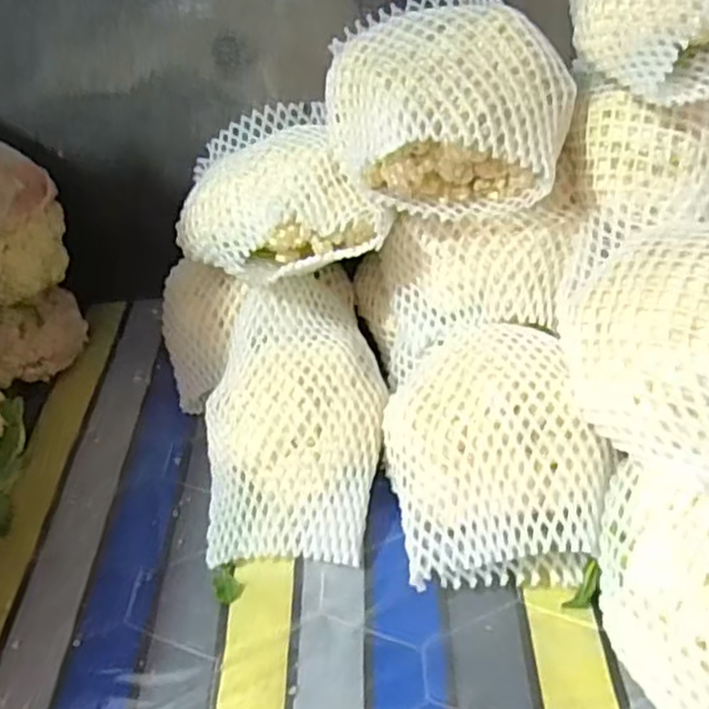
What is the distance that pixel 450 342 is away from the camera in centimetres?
61.9

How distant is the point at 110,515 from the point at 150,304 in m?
0.294

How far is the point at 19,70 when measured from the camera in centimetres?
69.7

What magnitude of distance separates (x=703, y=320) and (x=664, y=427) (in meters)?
0.072

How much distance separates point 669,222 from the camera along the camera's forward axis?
0.570 metres

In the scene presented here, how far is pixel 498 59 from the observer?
0.562 meters

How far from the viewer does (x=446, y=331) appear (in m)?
0.630

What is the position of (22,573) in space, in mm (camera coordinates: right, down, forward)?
(-271, 179, 593)

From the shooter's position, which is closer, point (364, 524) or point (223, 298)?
point (364, 524)

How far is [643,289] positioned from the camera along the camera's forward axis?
1.601 ft

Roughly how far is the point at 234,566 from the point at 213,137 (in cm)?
42.7

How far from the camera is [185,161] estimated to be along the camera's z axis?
0.760m

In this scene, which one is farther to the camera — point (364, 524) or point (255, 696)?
point (364, 524)

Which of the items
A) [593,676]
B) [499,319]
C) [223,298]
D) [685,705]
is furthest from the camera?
[223,298]

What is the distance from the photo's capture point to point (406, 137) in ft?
1.748

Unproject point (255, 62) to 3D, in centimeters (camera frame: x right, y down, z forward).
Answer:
(-9.7, -28.5, 71.0)

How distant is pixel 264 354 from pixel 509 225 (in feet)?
0.767

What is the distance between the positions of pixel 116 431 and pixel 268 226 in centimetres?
27.3

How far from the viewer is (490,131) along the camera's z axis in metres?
0.535

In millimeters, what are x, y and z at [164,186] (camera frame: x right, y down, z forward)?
(-203, -180, 778)

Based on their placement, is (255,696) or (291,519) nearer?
(255,696)

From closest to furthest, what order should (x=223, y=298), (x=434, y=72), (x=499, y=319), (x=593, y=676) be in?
(x=593, y=676) < (x=434, y=72) < (x=499, y=319) < (x=223, y=298)

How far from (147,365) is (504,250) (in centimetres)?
39.7
